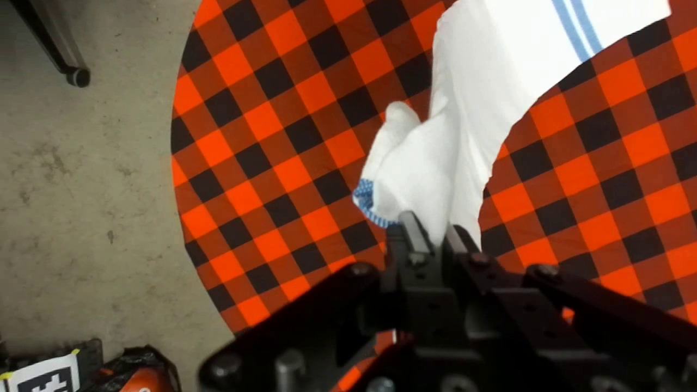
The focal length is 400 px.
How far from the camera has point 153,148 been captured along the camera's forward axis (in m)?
1.392

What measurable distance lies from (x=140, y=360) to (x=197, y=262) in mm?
1290

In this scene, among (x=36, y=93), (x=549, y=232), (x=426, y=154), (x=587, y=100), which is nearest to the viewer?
(x=426, y=154)

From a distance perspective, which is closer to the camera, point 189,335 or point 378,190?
point 378,190

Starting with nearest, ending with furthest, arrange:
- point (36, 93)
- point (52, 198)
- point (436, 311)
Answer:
point (436, 311)
point (36, 93)
point (52, 198)

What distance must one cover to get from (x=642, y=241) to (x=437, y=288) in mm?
528

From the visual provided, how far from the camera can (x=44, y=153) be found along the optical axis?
1456 millimetres

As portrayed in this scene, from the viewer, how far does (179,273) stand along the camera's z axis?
151.7 cm

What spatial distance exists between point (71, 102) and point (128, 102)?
8.58 inches

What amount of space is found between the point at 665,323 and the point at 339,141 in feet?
1.480

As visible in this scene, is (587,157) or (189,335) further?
(189,335)

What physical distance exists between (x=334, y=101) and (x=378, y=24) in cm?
10.7

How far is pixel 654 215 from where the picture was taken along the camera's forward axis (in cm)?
49.3

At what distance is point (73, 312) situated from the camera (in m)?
1.638

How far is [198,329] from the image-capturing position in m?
1.577

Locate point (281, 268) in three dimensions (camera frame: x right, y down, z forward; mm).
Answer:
(-100, 106, 592)

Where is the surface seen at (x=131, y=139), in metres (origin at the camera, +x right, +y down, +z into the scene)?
(-0.757, -0.198, 1.395)

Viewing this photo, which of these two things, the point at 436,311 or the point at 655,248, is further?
the point at 655,248

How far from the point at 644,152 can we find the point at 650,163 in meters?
0.016

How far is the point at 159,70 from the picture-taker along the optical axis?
51.77 inches

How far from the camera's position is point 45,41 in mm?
1217

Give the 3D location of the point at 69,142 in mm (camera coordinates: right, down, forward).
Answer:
(-997, -192, 1432)

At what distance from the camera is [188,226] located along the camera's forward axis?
59.4 centimetres
